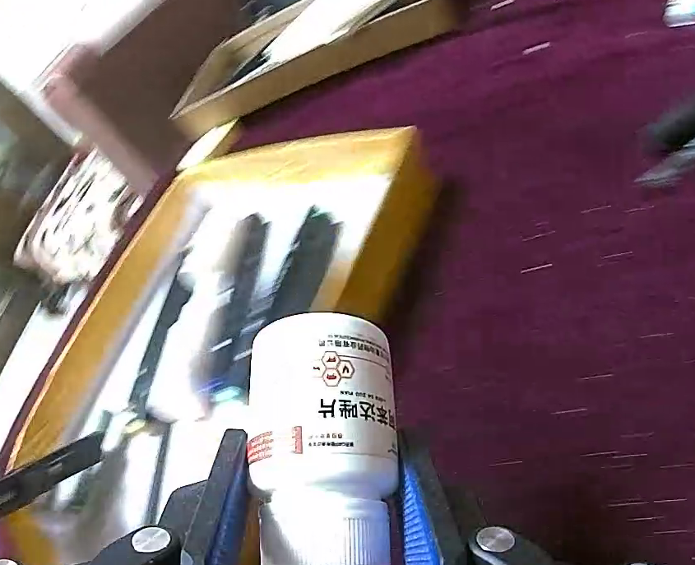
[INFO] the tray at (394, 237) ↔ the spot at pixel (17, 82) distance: 3433 millimetres
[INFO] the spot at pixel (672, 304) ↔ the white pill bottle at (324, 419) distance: 167 millimetres
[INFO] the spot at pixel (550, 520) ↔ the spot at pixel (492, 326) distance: 92 millimetres
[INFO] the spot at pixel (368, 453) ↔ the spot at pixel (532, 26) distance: 386 millimetres
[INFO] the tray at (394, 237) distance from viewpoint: 261 millimetres
